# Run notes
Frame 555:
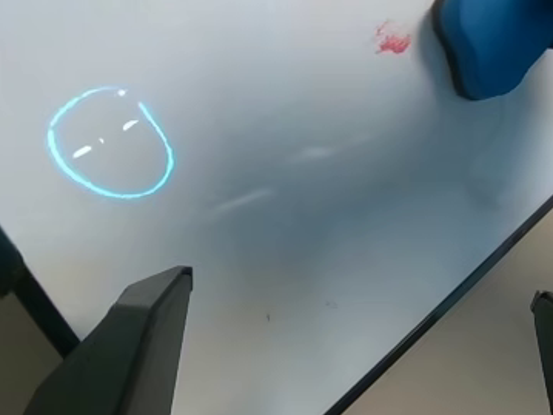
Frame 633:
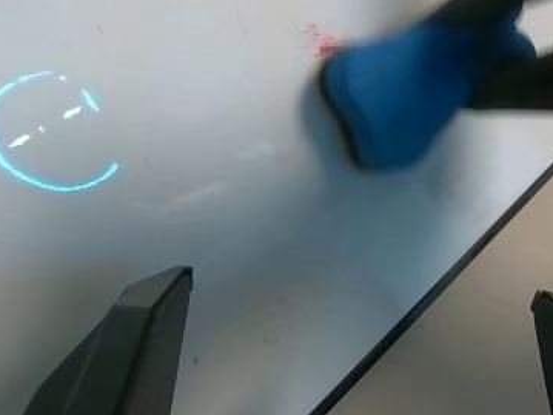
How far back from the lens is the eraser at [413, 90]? About 19.2 cm.
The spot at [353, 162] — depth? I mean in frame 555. About 20.1 cm.
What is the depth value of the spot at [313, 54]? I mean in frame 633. About 19.3 cm.
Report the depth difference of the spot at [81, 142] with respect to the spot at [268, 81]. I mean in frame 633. About -3.5 cm.
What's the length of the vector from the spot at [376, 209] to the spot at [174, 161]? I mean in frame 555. About 7.6 cm.
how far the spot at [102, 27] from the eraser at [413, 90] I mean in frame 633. About 9.4 cm.
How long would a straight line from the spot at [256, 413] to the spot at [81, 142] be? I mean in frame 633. About 9.1 cm.
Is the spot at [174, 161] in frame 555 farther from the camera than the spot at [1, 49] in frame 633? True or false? True.
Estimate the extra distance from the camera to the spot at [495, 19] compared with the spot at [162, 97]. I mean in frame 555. About 4.8 cm.
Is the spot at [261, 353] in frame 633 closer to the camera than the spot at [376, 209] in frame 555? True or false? True.
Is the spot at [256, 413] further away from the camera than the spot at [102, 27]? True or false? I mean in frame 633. True.
